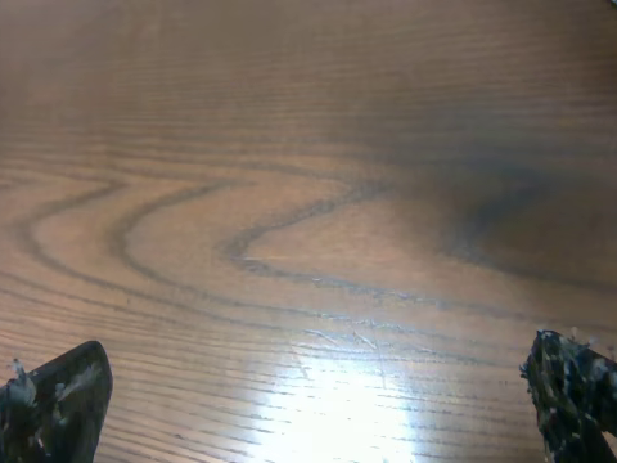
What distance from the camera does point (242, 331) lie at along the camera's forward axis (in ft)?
0.874

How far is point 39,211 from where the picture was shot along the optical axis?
335mm

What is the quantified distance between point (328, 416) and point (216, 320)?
3.62 inches

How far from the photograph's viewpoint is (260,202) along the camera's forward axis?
0.274 metres

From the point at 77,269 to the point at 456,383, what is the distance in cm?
27.7

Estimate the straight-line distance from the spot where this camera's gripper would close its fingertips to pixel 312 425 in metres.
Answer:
0.170

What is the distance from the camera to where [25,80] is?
0.361 m

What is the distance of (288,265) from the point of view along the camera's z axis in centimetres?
26.2

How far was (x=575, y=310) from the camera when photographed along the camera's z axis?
211 mm

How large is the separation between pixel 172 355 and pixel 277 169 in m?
0.143

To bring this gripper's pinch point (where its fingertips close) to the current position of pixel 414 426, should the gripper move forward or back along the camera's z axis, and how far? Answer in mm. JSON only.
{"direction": "forward", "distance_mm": 133}

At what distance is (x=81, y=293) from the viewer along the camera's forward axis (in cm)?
31.1

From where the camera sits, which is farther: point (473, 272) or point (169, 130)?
point (169, 130)

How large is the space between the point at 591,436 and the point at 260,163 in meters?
0.232

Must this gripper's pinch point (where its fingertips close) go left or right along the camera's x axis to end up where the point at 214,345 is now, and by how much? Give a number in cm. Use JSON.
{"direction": "left", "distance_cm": 6.1}

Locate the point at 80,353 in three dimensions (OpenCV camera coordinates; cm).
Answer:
(-4.7, 2.5, 8.6)

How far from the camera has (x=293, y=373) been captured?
253mm

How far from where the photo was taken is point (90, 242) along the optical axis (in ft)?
1.032

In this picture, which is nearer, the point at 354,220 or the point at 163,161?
the point at 354,220

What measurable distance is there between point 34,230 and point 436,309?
0.313 m

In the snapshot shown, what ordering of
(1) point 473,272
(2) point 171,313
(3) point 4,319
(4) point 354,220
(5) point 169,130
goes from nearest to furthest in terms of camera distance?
1. (1) point 473,272
2. (4) point 354,220
3. (2) point 171,313
4. (5) point 169,130
5. (3) point 4,319

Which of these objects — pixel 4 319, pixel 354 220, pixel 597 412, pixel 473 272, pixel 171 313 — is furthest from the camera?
pixel 4 319

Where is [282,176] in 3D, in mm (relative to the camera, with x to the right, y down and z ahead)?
(-17, -35, 271)

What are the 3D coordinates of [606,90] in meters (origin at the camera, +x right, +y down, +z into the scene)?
(0.158, -0.075, 0.219)

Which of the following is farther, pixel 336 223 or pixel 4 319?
pixel 4 319

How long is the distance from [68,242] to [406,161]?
0.854ft

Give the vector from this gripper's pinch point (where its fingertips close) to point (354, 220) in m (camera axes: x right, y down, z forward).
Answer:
(0.028, -0.041, 0.158)
